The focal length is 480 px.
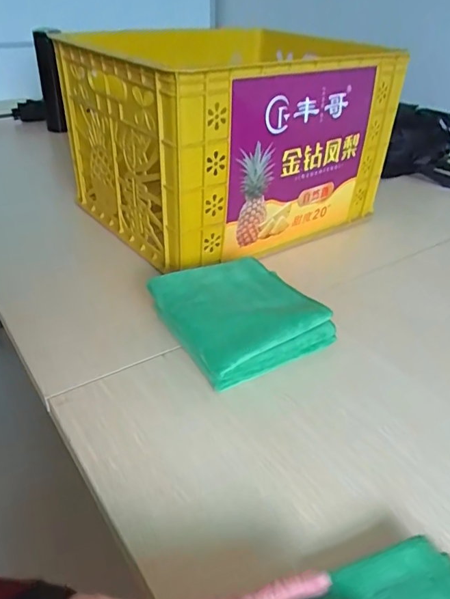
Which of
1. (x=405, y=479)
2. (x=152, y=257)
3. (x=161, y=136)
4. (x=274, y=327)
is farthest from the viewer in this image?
(x=152, y=257)

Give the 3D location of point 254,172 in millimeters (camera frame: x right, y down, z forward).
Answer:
(43, -183, 692)

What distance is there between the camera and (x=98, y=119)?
0.774 meters

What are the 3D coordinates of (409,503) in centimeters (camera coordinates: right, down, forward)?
(15.9, 17.6, 41.4)

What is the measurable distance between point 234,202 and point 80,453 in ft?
1.358

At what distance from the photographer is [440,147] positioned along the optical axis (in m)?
1.336

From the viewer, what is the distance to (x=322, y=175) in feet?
2.624

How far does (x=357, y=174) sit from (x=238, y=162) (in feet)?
1.020

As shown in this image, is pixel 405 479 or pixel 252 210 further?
pixel 252 210

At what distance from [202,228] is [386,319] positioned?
1.029ft

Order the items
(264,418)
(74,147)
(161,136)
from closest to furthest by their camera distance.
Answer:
(264,418), (161,136), (74,147)

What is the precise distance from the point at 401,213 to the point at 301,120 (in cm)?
54.8

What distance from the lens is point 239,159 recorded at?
26.31 inches

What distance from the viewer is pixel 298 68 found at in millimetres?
682

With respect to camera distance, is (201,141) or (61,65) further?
(61,65)

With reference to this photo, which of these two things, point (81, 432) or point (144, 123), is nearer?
point (81, 432)

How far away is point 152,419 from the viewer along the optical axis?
0.494 metres

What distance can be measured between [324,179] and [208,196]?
0.799 ft

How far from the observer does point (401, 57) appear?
2.634ft

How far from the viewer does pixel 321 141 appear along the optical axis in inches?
29.99

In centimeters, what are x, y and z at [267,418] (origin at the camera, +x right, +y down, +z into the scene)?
(4.3, 12.0, 48.6)

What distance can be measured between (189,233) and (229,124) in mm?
158

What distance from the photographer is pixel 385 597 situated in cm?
33.0
